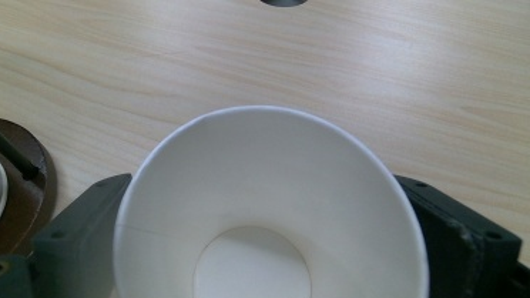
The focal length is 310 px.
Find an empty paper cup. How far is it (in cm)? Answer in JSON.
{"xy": [268, 228], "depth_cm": 15.1}
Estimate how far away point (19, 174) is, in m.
0.16
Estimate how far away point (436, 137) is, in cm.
17.9
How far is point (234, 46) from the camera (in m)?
0.22
